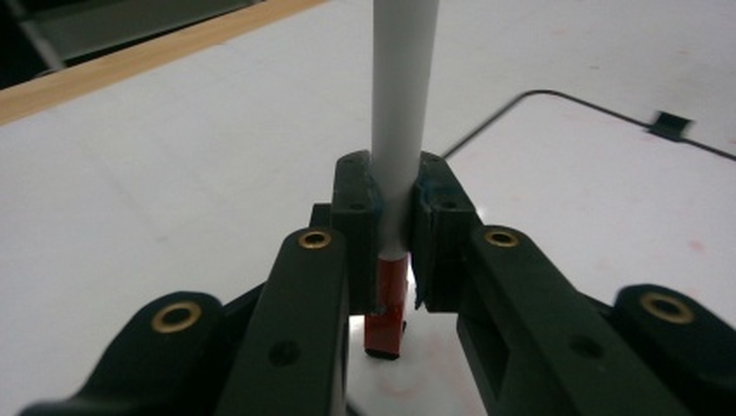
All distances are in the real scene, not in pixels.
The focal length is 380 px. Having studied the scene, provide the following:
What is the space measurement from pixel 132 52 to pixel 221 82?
0.470 feet

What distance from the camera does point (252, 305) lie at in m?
0.07

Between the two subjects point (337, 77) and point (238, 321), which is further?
point (337, 77)

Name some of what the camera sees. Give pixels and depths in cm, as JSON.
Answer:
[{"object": "marker", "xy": [400, 111], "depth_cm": 8.4}]

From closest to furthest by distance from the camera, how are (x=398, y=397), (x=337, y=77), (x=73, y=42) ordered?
(x=398, y=397)
(x=337, y=77)
(x=73, y=42)

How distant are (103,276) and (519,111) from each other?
0.22 metres

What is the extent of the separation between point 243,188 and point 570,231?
147 millimetres

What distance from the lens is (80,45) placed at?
1242mm

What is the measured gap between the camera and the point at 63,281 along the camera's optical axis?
14.9 centimetres

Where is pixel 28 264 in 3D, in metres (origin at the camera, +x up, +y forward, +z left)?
(-0.023, 0.155, 0.141)

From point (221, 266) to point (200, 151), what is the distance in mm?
80

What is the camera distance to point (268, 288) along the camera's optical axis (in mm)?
62

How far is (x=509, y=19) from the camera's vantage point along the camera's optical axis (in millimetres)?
307

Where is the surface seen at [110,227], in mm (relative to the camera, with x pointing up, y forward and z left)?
(-9, 167, 116)

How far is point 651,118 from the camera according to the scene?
211 millimetres

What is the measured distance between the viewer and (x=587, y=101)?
8.85 inches

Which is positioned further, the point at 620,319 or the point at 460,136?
the point at 460,136

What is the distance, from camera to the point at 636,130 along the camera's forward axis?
19.8 centimetres
